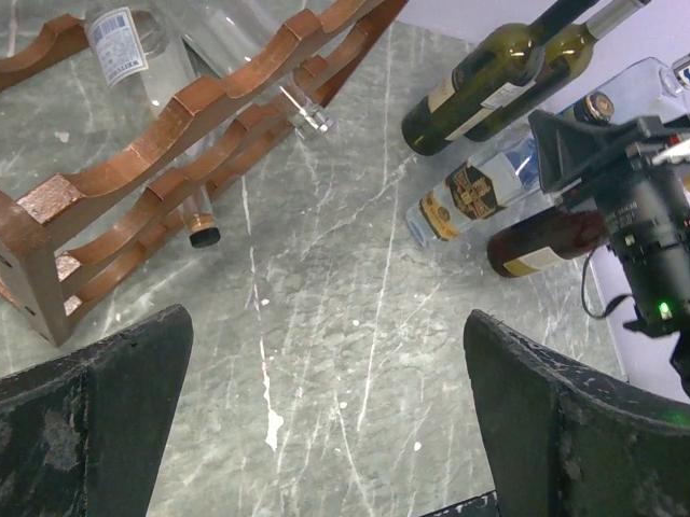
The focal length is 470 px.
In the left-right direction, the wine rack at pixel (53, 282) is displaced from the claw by 146 mm to the left.
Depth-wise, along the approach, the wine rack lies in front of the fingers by 60 mm.
